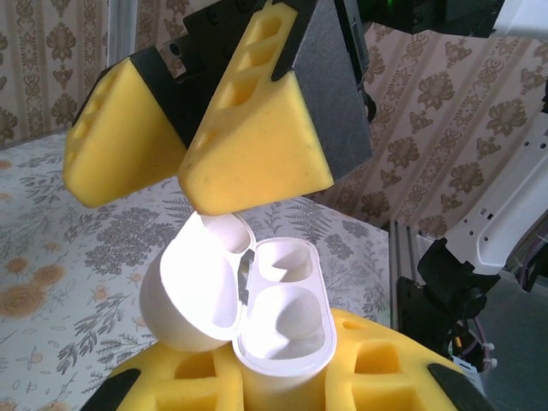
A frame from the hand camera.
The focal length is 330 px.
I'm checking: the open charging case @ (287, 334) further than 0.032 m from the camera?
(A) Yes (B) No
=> A
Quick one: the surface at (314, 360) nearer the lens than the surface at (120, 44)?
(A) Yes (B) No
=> A
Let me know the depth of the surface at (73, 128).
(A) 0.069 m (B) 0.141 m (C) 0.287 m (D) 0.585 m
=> B
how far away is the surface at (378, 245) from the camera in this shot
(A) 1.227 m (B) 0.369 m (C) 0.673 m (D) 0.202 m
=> C
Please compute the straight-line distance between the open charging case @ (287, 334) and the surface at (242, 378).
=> 0.013 m
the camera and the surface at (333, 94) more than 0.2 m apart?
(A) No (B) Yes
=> A
